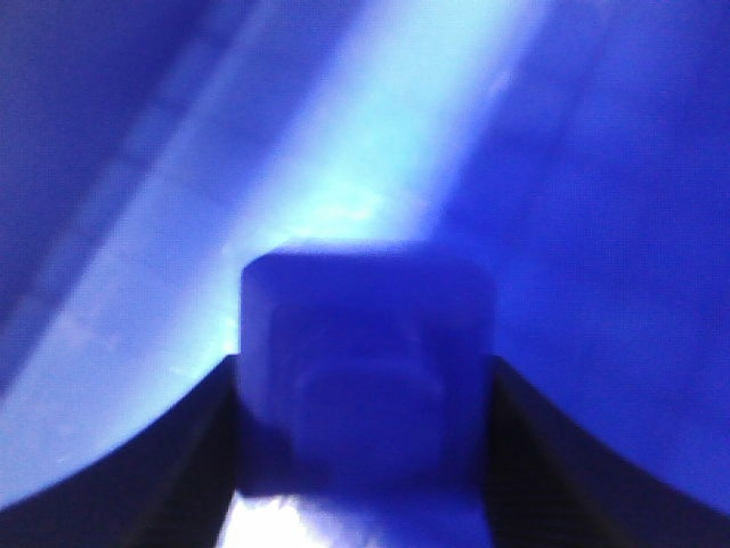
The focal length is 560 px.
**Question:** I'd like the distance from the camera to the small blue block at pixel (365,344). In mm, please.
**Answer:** Around 97 mm.

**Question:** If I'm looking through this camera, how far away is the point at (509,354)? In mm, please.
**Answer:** Around 177 mm.

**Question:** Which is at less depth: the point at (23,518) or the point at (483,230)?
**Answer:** The point at (23,518).

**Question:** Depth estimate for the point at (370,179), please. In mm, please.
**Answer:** Around 203 mm.

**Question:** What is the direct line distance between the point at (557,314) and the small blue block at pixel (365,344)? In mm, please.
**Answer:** Around 102 mm.

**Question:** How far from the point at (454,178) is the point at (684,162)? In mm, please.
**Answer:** Around 75 mm.

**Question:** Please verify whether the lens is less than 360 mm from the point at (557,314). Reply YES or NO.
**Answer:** YES.

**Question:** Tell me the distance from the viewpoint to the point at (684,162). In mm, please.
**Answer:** Around 189 mm.

